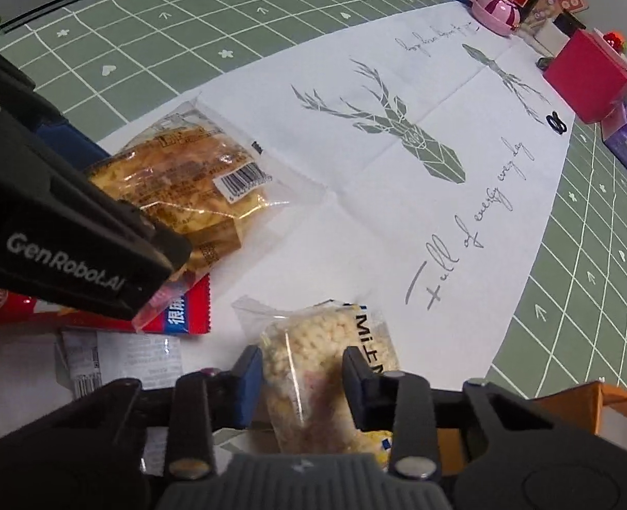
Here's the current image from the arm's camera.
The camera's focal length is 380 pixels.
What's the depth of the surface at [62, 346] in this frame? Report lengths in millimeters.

165 mm

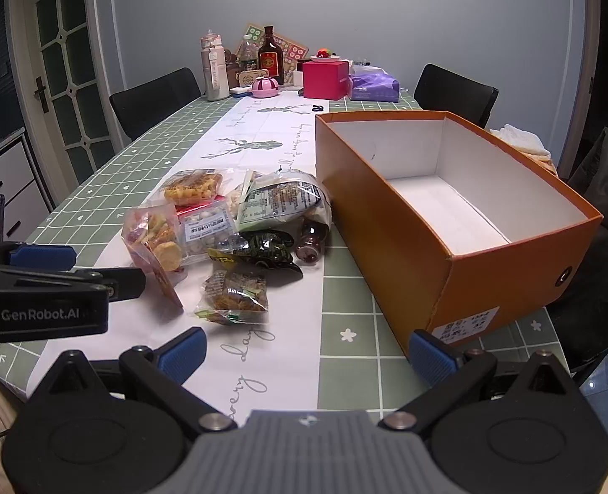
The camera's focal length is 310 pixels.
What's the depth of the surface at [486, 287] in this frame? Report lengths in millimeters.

193 mm

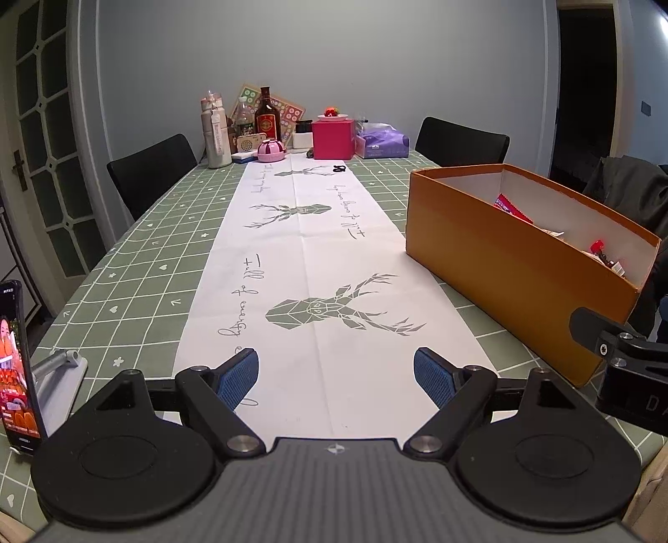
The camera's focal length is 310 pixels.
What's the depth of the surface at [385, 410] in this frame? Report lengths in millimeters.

227 mm

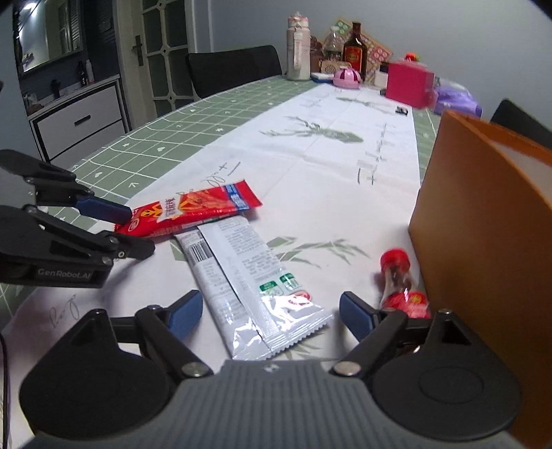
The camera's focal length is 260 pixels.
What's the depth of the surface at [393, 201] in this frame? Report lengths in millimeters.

250 mm

